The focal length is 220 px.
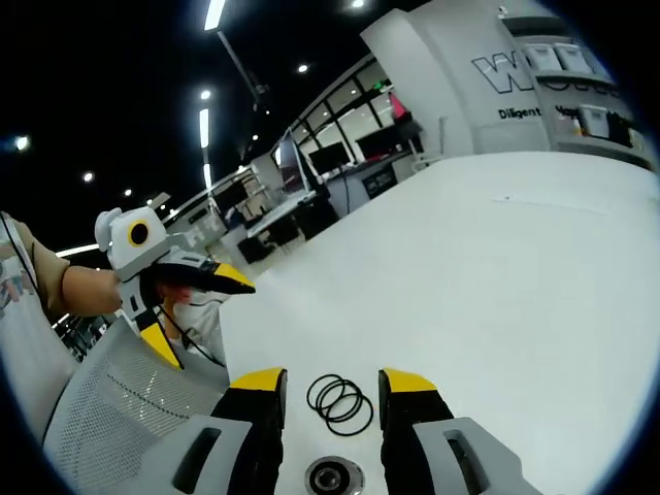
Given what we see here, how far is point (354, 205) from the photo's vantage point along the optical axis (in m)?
1.860

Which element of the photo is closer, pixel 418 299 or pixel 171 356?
pixel 171 356

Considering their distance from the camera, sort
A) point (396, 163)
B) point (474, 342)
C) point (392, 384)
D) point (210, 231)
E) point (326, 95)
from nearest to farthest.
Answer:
point (392, 384) < point (474, 342) < point (396, 163) < point (326, 95) < point (210, 231)

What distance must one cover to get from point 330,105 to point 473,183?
3.429m

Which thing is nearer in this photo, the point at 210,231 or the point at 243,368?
the point at 243,368

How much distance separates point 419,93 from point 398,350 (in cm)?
225.9

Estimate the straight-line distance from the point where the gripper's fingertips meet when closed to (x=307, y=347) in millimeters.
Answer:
146

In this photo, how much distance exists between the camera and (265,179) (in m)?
3.905

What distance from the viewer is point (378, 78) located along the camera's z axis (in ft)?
6.903

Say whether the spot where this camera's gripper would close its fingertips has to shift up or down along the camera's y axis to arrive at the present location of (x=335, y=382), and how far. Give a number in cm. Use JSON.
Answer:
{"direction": "down", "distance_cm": 6.0}

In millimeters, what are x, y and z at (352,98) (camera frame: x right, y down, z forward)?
(294, -2459, 2597)

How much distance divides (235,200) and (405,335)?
3199 mm

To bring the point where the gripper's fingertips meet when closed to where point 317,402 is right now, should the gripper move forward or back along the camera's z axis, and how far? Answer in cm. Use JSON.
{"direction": "forward", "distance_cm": 5.4}

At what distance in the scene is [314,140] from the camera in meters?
3.645

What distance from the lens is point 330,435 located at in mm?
145

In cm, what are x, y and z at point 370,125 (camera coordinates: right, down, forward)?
(56.1, -201.0, 272.0)

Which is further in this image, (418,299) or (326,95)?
(326,95)

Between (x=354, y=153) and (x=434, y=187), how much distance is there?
3.058 metres

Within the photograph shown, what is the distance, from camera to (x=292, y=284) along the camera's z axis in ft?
1.424

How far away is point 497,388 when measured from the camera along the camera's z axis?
113 millimetres

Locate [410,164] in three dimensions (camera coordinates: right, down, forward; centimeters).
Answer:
(77.4, -96.2, 190.2)

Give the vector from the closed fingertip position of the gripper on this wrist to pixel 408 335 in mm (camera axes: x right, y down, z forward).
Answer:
(76, 15, 83)

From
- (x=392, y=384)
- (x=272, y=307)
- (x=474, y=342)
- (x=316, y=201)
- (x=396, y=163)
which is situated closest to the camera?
(x=392, y=384)

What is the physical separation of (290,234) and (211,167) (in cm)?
225.1

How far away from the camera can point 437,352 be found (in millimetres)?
175

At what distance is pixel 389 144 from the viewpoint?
2226 millimetres

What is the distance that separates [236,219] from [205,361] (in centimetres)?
311.8
